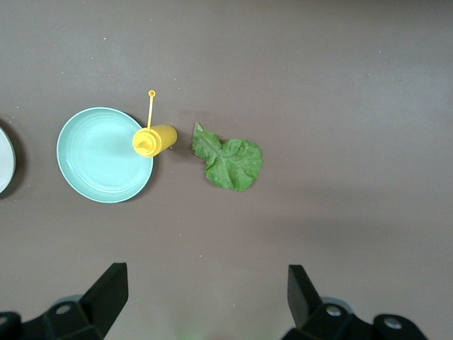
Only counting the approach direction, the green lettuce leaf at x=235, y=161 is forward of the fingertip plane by 42 cm.
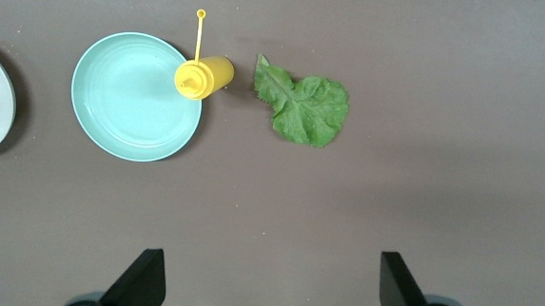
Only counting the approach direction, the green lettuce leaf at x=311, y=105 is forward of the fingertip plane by 42 cm.
